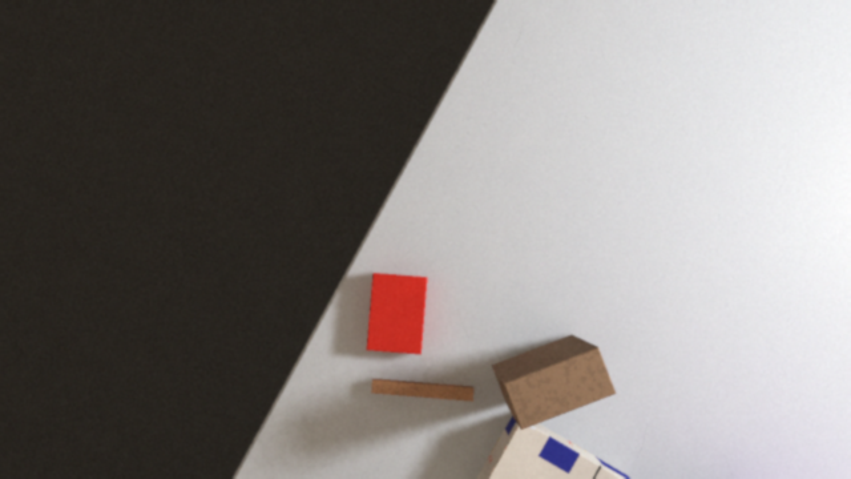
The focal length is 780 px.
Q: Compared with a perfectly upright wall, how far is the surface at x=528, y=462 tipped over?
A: about 90 deg
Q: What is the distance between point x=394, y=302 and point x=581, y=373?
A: about 0.145 m
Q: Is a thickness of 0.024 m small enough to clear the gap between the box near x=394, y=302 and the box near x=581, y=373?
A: yes
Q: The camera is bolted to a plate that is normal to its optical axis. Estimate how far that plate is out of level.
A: about 2 deg
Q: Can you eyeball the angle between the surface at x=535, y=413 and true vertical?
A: about 90 deg
